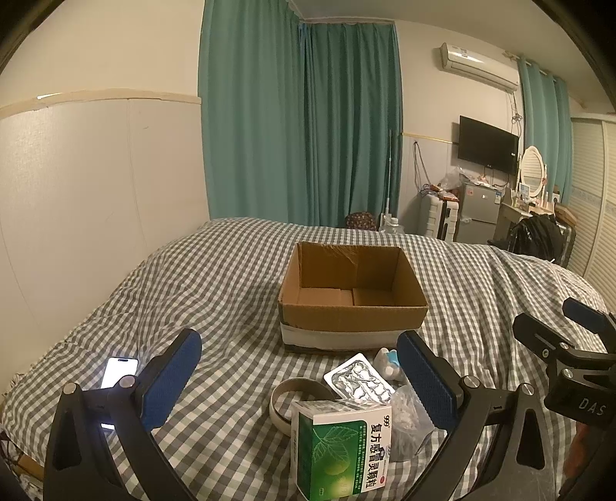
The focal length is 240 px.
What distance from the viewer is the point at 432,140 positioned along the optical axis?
1.729 metres

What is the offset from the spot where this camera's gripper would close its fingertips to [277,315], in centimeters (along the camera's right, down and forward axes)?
(-4.0, 6.1, 29.6)

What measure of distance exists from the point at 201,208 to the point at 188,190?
0.321 ft

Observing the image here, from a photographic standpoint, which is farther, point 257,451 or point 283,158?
point 283,158

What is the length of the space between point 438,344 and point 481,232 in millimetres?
1832

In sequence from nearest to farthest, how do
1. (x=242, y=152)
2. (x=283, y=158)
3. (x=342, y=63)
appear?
(x=242, y=152)
(x=283, y=158)
(x=342, y=63)

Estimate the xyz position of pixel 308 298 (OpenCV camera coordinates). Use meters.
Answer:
(0.019, 0.071, 0.474)

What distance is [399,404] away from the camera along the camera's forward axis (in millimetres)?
190

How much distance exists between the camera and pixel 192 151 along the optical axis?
685 mm

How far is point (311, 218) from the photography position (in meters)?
2.399

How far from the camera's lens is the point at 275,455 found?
189 millimetres

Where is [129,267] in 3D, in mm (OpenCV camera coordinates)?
(-446, 11, 508)

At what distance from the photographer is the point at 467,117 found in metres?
1.437

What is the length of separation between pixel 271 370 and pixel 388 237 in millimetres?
516

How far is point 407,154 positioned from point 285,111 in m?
1.183

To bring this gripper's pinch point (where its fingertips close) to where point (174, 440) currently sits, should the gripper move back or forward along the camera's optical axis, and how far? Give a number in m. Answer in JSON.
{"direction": "forward", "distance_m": 0.020}

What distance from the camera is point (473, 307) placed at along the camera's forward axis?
403 millimetres

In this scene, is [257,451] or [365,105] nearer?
[257,451]

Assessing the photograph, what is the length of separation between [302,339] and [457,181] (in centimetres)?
208.9

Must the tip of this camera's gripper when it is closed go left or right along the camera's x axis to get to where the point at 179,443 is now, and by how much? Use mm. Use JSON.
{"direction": "left", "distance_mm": 110}

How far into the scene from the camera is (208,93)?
0.722 metres

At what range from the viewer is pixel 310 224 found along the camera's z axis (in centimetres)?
241.5

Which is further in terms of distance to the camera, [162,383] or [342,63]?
[342,63]

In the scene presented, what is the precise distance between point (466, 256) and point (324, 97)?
2.081m

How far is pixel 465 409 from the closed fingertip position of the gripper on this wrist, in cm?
9.7

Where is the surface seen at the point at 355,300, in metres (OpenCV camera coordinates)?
(0.113, 0.074, 0.464)

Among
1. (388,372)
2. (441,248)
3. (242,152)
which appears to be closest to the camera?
(388,372)
